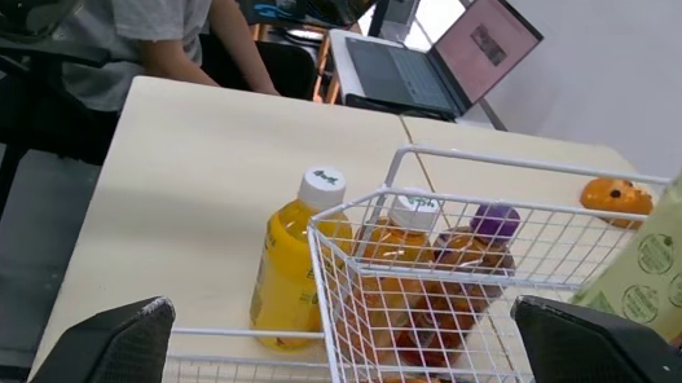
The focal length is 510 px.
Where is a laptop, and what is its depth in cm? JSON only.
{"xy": [443, 82], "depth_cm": 118.4}
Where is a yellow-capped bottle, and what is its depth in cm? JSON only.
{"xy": [285, 298], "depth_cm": 35.7}
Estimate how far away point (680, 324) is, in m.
0.204
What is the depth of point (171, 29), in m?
0.911
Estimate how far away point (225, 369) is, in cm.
37.8
